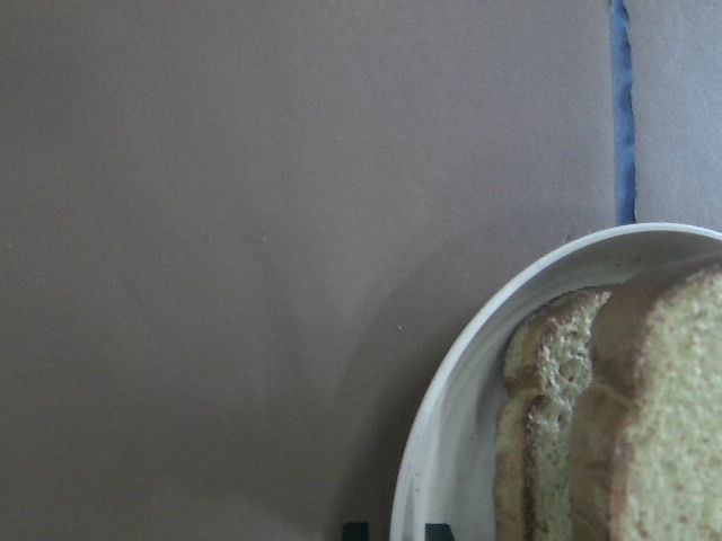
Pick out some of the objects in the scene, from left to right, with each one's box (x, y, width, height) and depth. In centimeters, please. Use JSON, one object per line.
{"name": "white bowl", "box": [390, 223, 332, 318], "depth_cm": 16.9}
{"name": "bread slice", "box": [494, 287, 115, 254], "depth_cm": 15.8}
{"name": "bread slice", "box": [570, 256, 152, 285], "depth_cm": 12.8}

